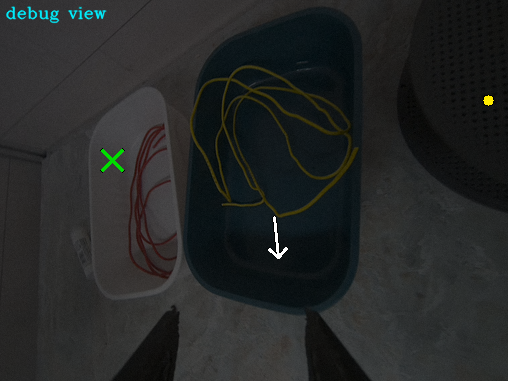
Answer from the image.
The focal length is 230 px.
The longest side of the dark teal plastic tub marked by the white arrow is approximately 246 millimetres.
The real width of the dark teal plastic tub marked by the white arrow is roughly 165 millimetres.
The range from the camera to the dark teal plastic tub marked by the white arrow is 253 millimetres.
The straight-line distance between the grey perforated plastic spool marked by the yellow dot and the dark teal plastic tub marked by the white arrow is 197 millimetres.
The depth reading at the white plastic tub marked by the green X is 366 millimetres.
